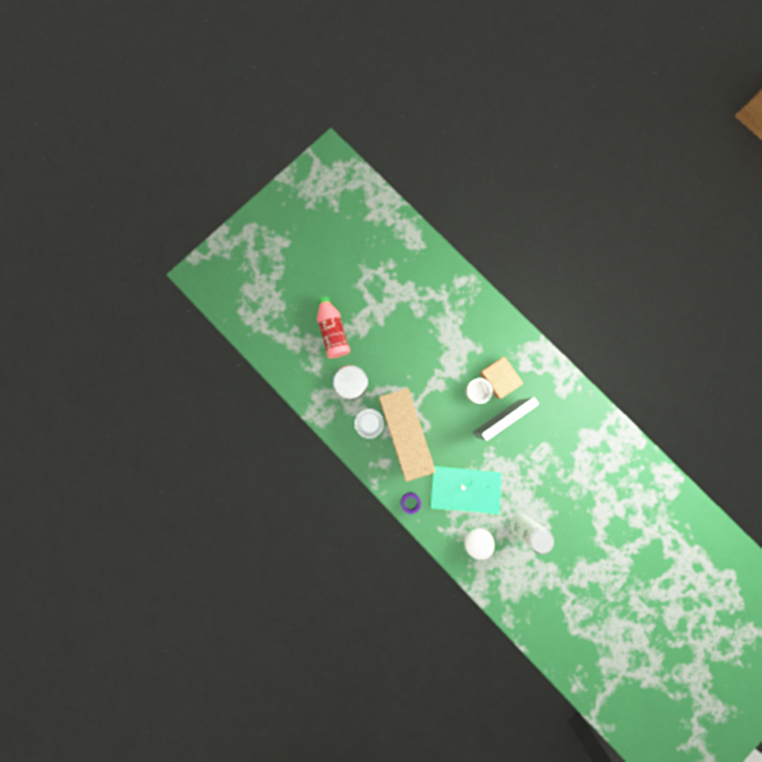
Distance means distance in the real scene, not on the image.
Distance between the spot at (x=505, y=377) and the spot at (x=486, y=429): 14.7cm
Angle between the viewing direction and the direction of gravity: 5°
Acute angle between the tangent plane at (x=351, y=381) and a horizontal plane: 0°
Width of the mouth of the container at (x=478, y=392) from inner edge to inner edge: 5.2cm
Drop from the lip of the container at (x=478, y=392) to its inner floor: 2.9cm
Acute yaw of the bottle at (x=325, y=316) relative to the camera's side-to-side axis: 74°
